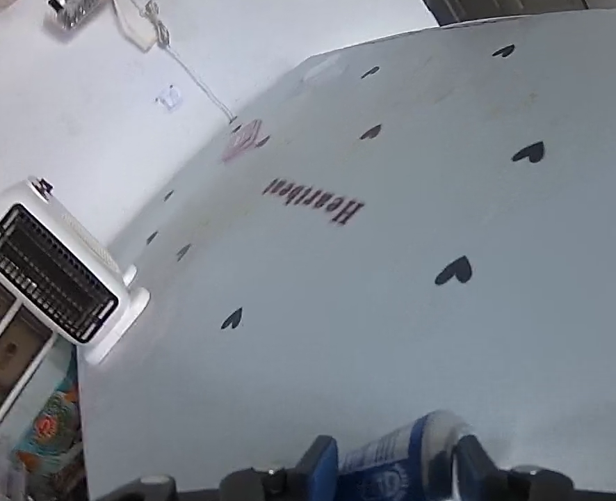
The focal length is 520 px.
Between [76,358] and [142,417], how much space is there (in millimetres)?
450

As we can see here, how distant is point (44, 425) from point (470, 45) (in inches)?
33.85

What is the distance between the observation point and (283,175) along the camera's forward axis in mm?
628

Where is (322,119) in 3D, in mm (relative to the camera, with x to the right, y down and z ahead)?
(15, -179, 696)

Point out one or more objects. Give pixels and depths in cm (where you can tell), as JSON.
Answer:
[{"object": "white heater", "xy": [54, 274], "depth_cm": 55.0}, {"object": "can", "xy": [395, 497]}]

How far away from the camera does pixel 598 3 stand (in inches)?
72.03

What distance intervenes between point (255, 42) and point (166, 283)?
688 mm

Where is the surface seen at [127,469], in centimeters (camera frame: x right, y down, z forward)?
(-16.0, 17.7, 39.3)

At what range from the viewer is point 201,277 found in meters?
0.567

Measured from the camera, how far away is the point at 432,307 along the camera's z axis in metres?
0.295

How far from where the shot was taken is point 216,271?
54.7cm

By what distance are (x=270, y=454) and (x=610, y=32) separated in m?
0.462

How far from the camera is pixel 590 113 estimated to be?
1.078 feet

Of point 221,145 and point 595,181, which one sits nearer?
point 595,181

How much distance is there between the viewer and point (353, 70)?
2.607 ft

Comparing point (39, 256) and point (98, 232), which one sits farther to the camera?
point (98, 232)

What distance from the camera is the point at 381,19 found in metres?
1.198

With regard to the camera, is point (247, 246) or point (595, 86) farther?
point (247, 246)
